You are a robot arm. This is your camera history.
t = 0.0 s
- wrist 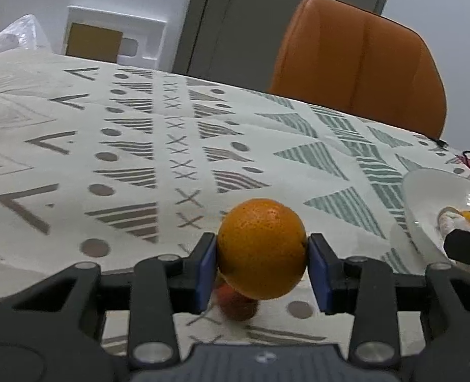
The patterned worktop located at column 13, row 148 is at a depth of 27 centimeters.
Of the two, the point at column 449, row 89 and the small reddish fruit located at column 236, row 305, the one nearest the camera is the small reddish fruit located at column 236, row 305.
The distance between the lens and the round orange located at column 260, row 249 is 14 centimeters.
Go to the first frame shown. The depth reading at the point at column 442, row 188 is 37 centimeters.
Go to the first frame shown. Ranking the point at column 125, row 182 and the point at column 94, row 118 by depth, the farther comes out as the point at column 94, row 118.
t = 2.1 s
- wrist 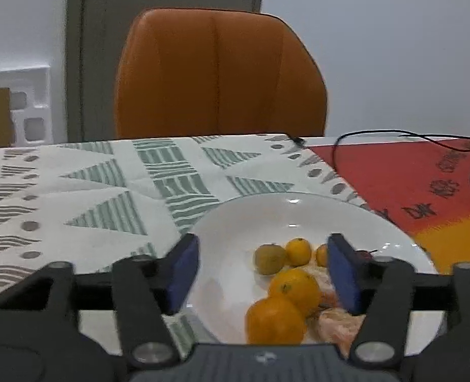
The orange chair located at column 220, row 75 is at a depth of 79 centimeters.
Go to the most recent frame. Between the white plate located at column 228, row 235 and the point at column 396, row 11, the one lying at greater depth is the point at column 396, row 11.
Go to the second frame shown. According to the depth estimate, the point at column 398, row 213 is 44 centimeters from the camera.
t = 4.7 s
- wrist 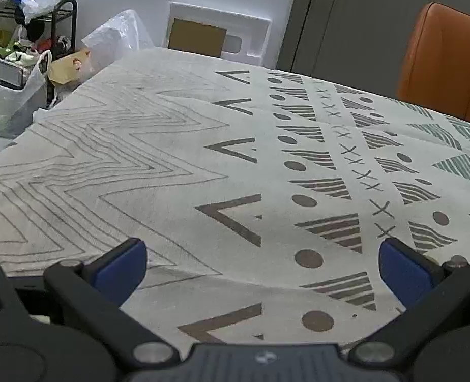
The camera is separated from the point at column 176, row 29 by 156 centimeters.
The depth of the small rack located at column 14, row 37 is 150 centimeters.
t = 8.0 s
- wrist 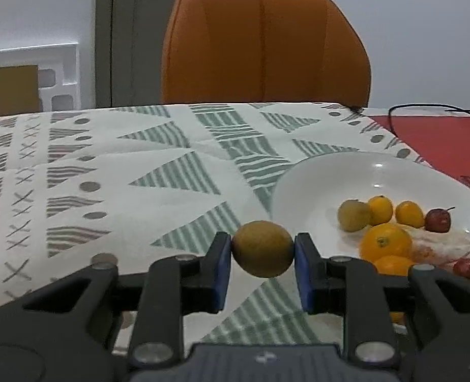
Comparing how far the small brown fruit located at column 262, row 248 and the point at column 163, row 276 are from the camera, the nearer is the point at column 163, row 276.
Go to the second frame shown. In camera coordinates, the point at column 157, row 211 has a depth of 37 centimeters.
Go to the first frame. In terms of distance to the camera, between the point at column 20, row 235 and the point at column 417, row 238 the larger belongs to the point at column 417, row 238.
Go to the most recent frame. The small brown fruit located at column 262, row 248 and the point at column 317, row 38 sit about 75 centimeters from each other.
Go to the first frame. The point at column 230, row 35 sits 161 centimeters from the camera.
